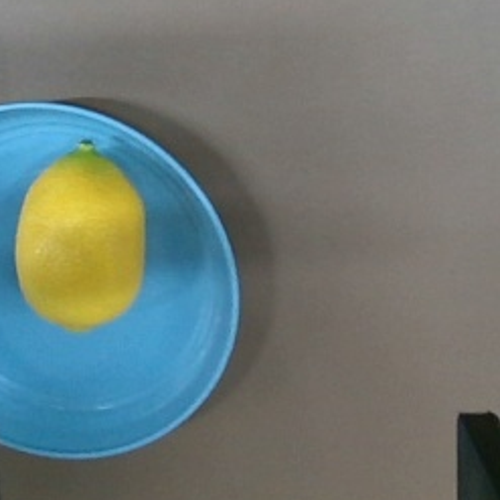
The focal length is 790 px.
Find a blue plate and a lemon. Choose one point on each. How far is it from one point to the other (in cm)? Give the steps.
Blue plate: at (102, 391), depth ≈ 42.8 cm
Lemon: at (79, 237), depth ≈ 35.5 cm
Difference across the image ≈ 9.4 cm
Depth difference = 42.8 − 35.5 = 7.3 cm
Distance = √(difference across the image² + depth difference²) = √(9.4² + 7.3²) = 11.9 cm
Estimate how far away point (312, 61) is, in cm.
38.8
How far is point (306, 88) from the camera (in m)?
0.392
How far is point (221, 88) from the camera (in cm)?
39.6
